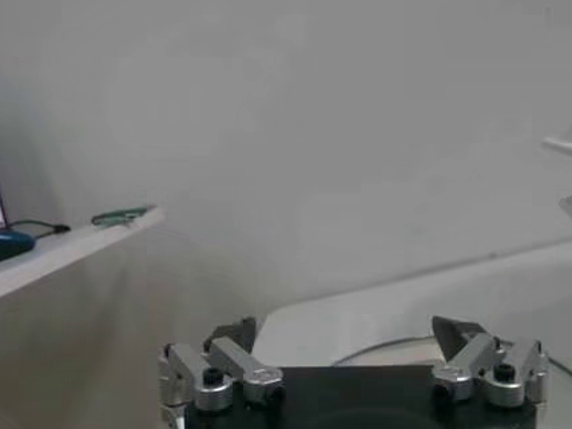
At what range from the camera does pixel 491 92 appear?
1.964 ft

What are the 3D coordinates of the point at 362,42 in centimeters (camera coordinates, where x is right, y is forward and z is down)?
(11.0, 62.0, -24.5)

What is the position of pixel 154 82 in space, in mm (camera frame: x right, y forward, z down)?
(-199, 691, -202)

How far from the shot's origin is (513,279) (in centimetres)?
54.6

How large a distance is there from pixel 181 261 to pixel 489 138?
519mm

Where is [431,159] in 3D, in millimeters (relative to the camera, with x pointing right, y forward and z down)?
(215, 633, -81)

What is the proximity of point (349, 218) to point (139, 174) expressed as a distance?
1.124 ft

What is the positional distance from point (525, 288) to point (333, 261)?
282 millimetres

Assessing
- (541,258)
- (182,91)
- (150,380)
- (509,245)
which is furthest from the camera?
(150,380)

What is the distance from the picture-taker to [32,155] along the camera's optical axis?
2.476 ft

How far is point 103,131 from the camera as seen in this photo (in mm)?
723

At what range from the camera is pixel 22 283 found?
1.228ft

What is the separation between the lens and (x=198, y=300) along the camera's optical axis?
0.748 m

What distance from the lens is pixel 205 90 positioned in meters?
0.679

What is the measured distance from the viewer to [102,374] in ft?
2.660

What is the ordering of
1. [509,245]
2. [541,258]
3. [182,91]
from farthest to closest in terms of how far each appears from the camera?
[182,91], [509,245], [541,258]

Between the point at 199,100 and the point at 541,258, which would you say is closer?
the point at 541,258

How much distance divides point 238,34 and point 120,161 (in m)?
0.274

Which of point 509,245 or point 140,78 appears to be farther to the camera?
point 140,78

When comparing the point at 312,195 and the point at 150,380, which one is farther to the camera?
the point at 150,380

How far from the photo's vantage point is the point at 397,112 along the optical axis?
0.629 metres

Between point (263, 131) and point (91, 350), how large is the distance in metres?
0.501

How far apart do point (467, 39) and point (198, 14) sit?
0.388 meters
